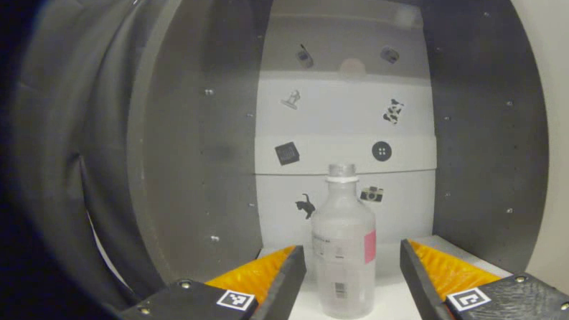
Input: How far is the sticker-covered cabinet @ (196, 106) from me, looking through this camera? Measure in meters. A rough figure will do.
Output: ~0.21 meters.
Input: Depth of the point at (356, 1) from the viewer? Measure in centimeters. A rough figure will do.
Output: ~43 centimeters.
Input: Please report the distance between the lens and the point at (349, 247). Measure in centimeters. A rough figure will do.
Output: ~19 centimeters.
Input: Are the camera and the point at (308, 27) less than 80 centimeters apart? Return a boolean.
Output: True
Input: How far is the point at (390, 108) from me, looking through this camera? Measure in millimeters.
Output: ~430 millimeters.
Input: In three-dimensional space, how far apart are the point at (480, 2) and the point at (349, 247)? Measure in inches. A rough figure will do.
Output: ~18 inches.
